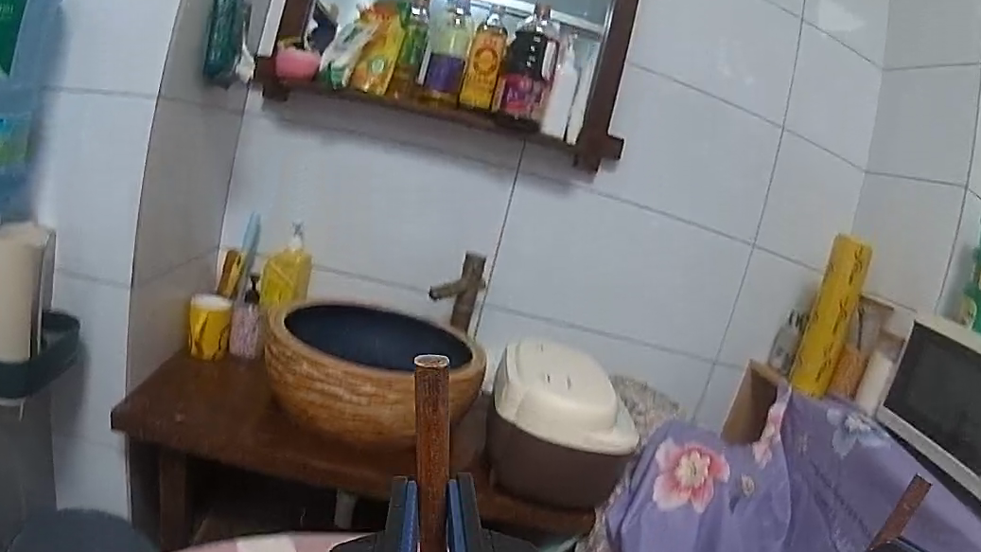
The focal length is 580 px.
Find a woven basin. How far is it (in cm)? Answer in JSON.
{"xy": [339, 365], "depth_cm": 84.1}
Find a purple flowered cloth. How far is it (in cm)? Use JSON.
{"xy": [727, 536], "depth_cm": 84.3}
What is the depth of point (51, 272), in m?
0.81
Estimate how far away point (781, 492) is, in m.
0.96
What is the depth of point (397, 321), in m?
1.15
